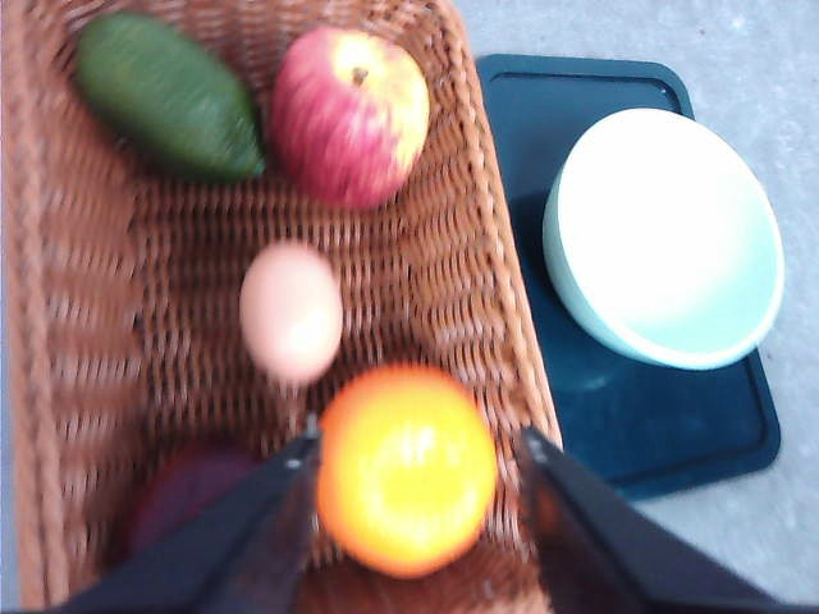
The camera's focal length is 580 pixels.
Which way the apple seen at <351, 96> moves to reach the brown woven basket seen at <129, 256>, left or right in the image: left.
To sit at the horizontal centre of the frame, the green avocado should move right.
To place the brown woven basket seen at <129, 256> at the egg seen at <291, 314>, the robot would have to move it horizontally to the right in the image.
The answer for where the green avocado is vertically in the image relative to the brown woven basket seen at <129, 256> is up.
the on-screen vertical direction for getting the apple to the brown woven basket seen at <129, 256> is down
